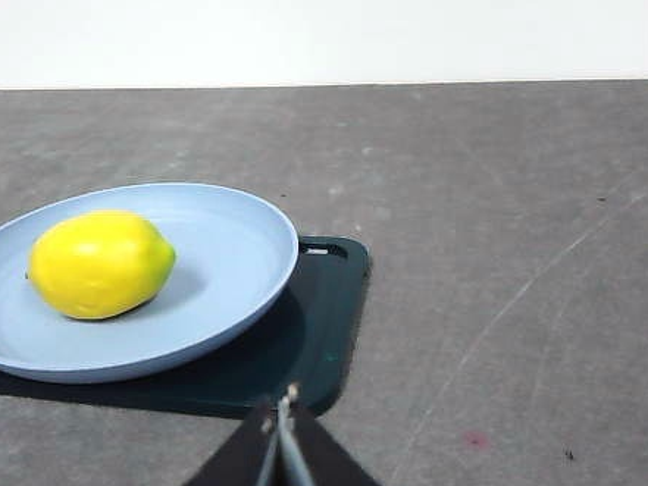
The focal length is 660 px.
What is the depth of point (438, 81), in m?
0.712
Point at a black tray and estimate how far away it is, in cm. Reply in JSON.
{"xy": [319, 335], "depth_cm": 34.7}
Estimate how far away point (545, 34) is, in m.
0.668
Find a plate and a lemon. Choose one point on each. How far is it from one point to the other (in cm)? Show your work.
Plate: at (224, 269), depth ~ 39.7 cm
Lemon: at (100, 263), depth ~ 33.7 cm
Offset across the image ~ 5.8 cm
Depth offset = 39.7 - 33.7 = 6.0 cm
Distance = sqrt(offset across the image**2 + depth offset**2) = sqrt(5.8**2 + 6.0**2) = 8.3 cm
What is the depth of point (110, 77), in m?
0.780
